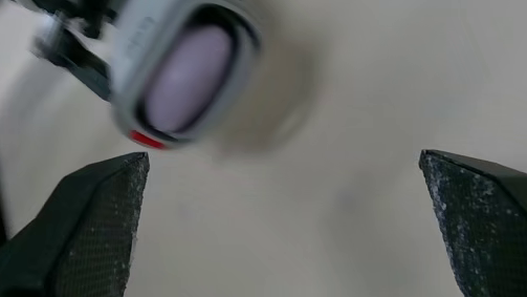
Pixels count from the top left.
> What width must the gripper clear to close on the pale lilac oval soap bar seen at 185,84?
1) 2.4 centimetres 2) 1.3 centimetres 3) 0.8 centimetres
1)
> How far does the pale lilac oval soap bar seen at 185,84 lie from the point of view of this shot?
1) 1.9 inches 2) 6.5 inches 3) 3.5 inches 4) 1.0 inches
2)
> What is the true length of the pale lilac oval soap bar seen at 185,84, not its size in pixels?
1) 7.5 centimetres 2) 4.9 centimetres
2)
